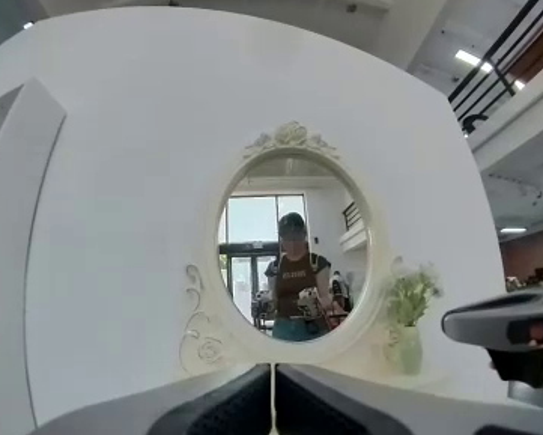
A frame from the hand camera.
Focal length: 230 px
distance from camera to point (247, 354) (mm): 503
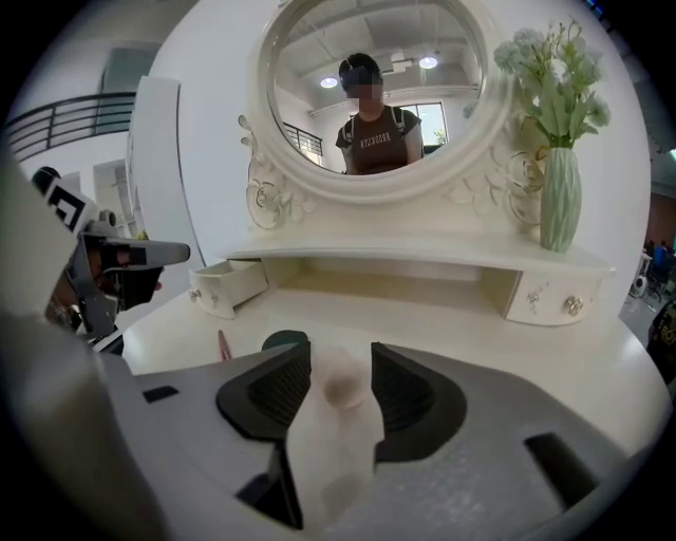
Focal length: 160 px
distance from camera to point (451, 314) (mm): 182
